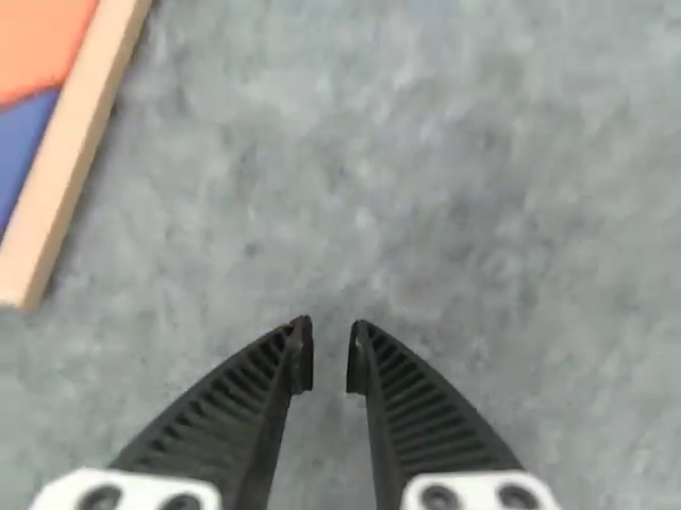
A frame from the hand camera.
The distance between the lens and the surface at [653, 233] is 6.5 in.
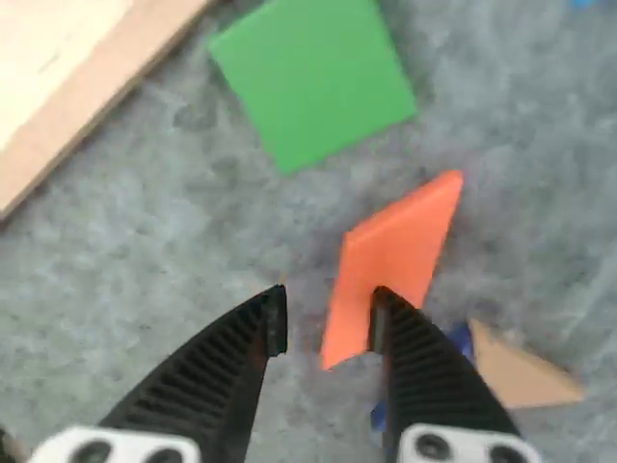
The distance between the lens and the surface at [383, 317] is 4.6 in.
